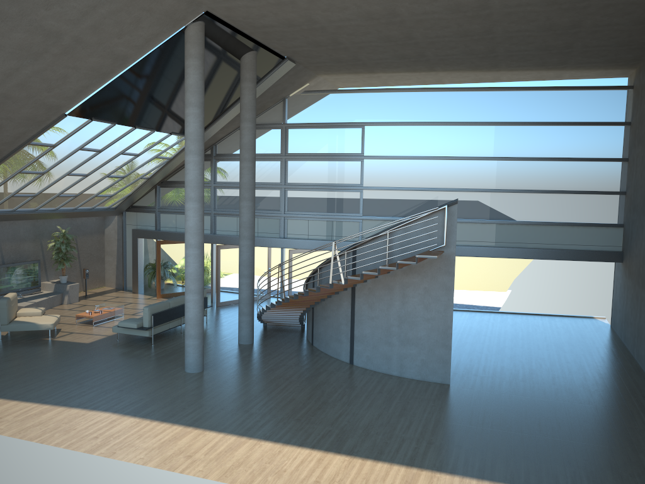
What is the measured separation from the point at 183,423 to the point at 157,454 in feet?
3.47

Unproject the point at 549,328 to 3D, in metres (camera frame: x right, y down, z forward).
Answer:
(6.43, 2.45, 15.82)

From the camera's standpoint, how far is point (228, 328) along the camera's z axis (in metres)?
15.0

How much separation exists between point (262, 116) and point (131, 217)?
6489 mm

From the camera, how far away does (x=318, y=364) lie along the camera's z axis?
1207 centimetres

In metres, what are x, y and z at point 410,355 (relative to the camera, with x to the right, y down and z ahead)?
(1.77, 2.27, 11.22)

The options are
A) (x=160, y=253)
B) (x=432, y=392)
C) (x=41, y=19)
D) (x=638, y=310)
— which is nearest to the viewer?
(x=41, y=19)

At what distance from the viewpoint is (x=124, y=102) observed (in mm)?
12492

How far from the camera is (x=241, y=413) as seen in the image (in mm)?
9345

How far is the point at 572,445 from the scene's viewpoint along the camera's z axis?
330 inches

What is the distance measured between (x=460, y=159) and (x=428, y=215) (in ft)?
18.4

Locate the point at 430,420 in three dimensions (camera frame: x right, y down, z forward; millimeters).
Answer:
(1780, 2943, 9206)

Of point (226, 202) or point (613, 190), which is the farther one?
point (226, 202)

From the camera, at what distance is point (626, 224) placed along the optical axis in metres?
14.9

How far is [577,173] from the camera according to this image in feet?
50.5

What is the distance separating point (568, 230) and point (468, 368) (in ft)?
19.5

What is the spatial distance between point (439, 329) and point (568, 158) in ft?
24.4

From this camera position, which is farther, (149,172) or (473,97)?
(149,172)

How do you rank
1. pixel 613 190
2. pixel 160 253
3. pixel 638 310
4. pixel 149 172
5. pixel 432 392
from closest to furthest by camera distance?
pixel 432 392
pixel 638 310
pixel 613 190
pixel 149 172
pixel 160 253

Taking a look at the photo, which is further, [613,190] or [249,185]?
[613,190]

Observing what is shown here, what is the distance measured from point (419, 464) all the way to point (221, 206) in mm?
12133

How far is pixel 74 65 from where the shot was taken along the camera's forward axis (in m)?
10.4

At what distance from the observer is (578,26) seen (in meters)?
11.2
